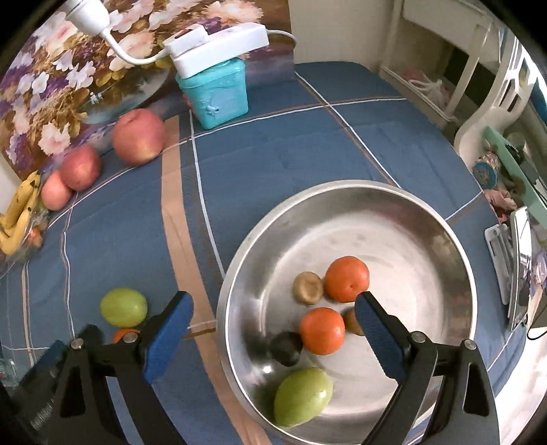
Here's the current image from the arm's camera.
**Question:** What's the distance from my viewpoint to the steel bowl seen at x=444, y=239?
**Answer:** 152 millimetres

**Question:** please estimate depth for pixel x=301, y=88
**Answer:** 282 millimetres

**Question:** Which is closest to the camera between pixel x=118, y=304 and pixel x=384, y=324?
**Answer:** pixel x=384, y=324

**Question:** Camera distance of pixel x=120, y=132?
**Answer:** 188 millimetres

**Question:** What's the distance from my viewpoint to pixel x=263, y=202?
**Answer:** 200 millimetres

